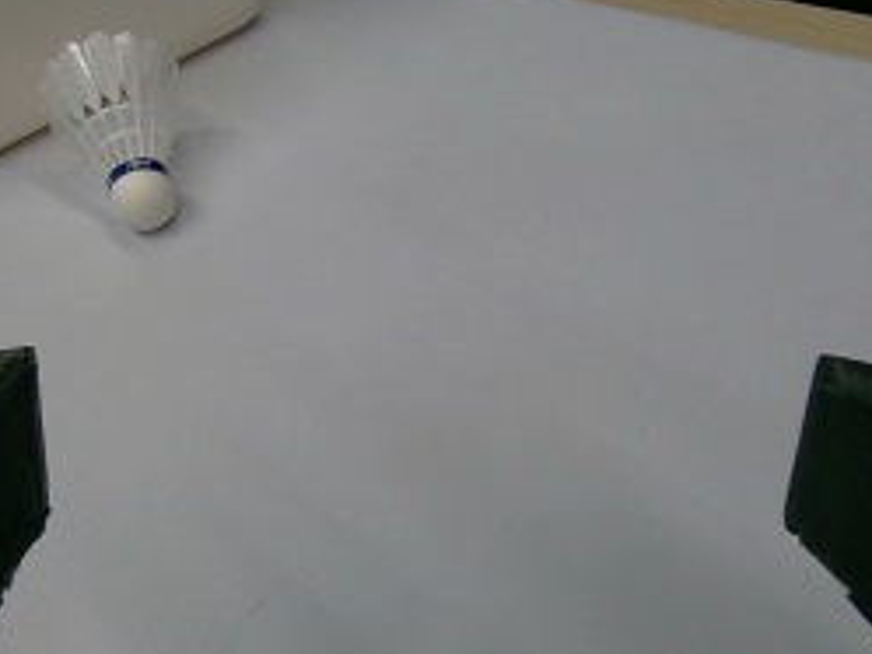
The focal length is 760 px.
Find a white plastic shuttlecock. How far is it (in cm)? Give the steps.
Location: (110, 75)
Edges: (57, 132), (173, 132)
Apparent size = 173 − 57 = 116 px
Actual size ≈ 5.0 cm
Depth = focal length × actual size / apparent size = 760 × 5.0 / 116 = 32.8 cm
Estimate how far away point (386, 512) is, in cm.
20.3
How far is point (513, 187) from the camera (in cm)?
30.2
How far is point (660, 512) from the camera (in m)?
0.191
